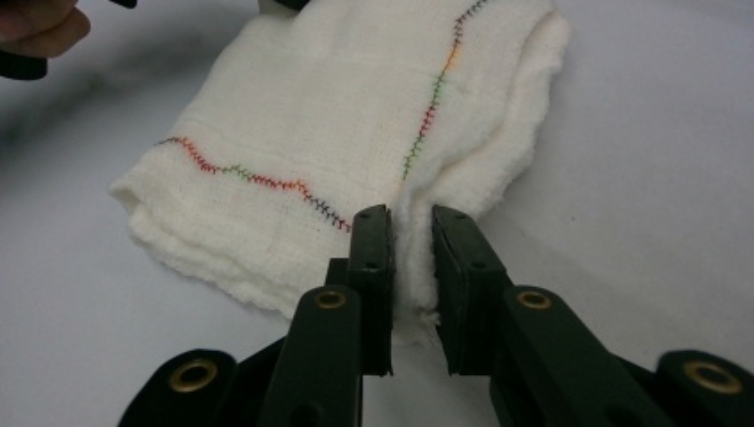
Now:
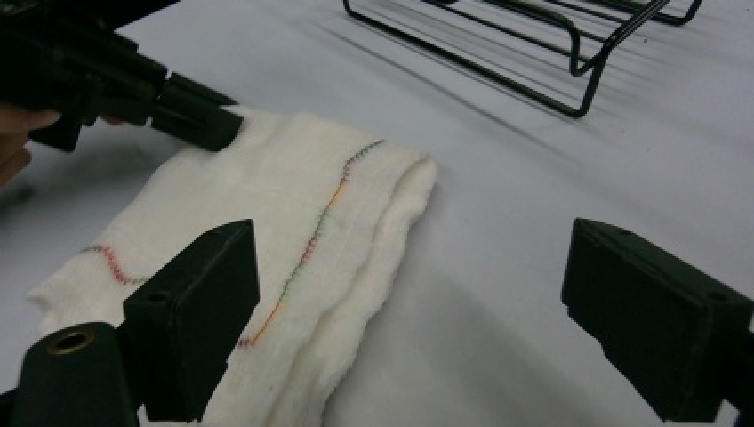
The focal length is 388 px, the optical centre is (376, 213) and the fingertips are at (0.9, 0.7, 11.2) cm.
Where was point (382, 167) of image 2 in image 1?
[504, 24]
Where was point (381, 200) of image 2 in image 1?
[507, 60]
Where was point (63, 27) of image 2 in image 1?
out of view
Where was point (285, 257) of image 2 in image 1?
[400, 131]
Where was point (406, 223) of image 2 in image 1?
[545, 80]
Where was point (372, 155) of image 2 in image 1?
[488, 11]
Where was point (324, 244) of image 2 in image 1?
[446, 112]
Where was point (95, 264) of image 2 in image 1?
[175, 156]
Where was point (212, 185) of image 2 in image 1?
[294, 62]
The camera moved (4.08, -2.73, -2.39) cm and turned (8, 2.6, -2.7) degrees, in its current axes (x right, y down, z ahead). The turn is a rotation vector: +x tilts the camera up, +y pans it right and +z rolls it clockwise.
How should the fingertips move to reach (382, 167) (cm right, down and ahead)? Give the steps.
Match in image 1: (504, 24)
Lens distortion: small
Without the rotation = (504, 24) rotated by (-8, -2.6, 2.7) degrees = (485, 94)
Disparity in x = 485 - 382 = 103 px
Pixels from centre = 485 - 376 = 109 px
Depth = (focal length · move right - pixels from centre · move ahead) / disparity = (388 · 4.08 - 109 · (-2.39)) / 103 = (1583.04 - (-260.51)) / 103 = 1843.55 / 103 = 17.9 cm
Right of the camera = (x - centre x) · depth / focal length = (382 - 376) · 17.9 / 388 = 0.3 cm
Down from the camera = (y - centre y) · depth / focal length = (167 - 213) · 17.9 / 388 = -2.1 cm
Offset = (right, down, depth) - fingertips = (0.3, -2.1, 17.9) - (0.9, 0.7, 11.2) = (-0.6, -2.8, 6.7) cm
Between the fingers? no
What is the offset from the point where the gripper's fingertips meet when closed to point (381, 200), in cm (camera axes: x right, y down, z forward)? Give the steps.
Match in image 1: (507, 60)
Lens distortion: small
Without the rotation = (507, 60) rotated by (-8, -2.6, 2.7) degrees = (488, 127)
Disparity in x = 488 - 381 = 107 px
Pixels from centre = 488 - 376 = 112 px
Depth = (focal length · move right - pixels from centre · move ahead) / disparity = (388 · 4.08 - 112 · (-2.39)) / 107 = (1583.04 - (-267.68)) / 107 = 1850.72 / 107 = 17.3 cm
Right of the camera = (x - centre x) · depth / focal length = (381 - 376) · 17.3 / 388 = 0.2 cm
Down from the camera = (y - centre y) · depth / focal length = (200 - 213) · 17.3 / 388 = -0.6 cm
Offset = (right, down, depth) - fingertips = (0.2, -0.6, 17.3) - (0.9, 0.7, 11.2) = (-0.7, -1.3, 6.1) cm
Between the fingers? no
